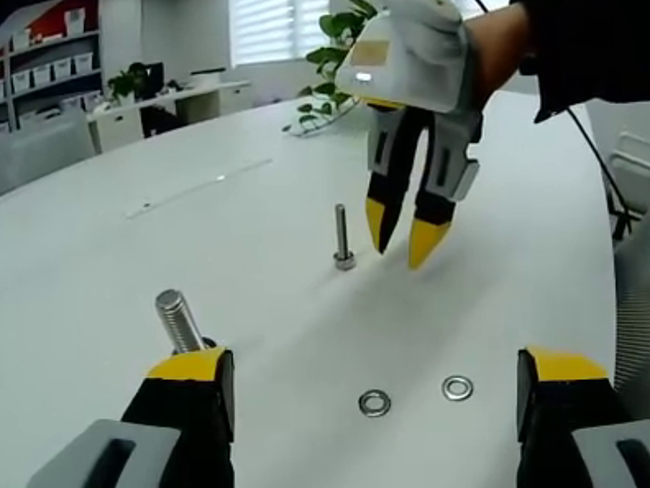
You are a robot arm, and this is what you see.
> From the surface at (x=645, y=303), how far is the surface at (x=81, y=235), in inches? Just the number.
26.0
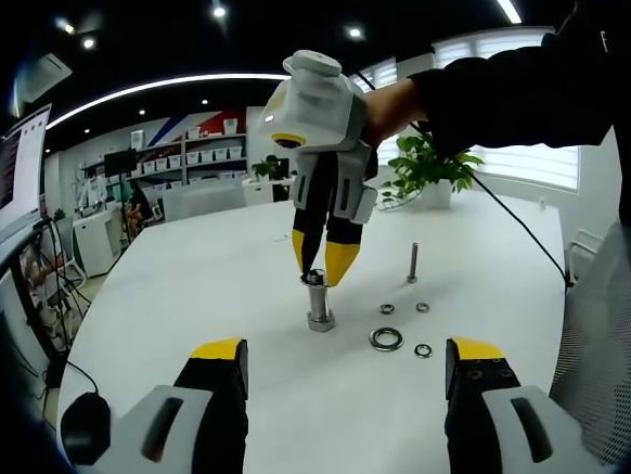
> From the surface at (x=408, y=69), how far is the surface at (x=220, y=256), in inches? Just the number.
141.5
